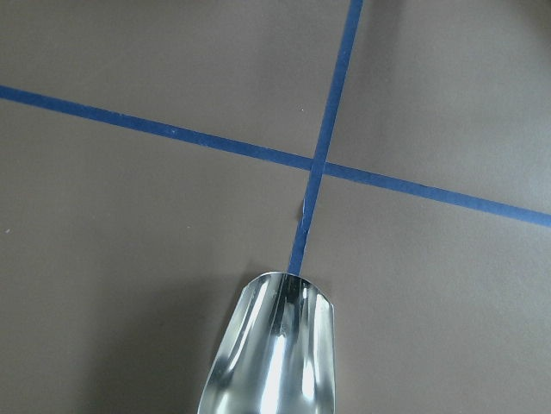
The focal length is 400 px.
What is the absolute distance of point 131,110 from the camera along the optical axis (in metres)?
0.314

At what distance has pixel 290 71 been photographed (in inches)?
12.60

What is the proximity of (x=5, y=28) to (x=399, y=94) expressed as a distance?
316mm

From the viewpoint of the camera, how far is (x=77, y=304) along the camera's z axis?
1.024ft

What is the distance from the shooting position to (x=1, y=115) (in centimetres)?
30.9

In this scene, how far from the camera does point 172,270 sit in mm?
316

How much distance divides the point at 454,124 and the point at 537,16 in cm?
11.7

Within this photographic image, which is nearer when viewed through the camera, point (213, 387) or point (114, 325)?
point (213, 387)

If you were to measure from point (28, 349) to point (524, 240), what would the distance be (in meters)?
0.408

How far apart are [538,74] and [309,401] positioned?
1.052 ft

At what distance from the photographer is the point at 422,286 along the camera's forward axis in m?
0.325

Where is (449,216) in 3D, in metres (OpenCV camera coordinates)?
(0.142, 0.008, 0.326)

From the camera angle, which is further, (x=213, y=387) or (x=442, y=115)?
(x=442, y=115)

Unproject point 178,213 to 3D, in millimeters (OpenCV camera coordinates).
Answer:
(-78, 6, 316)

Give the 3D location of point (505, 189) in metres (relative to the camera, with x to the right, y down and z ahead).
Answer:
(0.189, -0.013, 0.328)

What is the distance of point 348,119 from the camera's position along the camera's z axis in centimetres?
32.2

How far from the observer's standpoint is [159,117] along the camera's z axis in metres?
0.315

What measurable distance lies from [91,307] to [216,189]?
0.442 feet

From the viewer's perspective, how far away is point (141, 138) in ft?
1.032

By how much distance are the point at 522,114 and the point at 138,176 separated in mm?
317

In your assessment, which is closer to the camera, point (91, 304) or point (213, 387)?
point (213, 387)
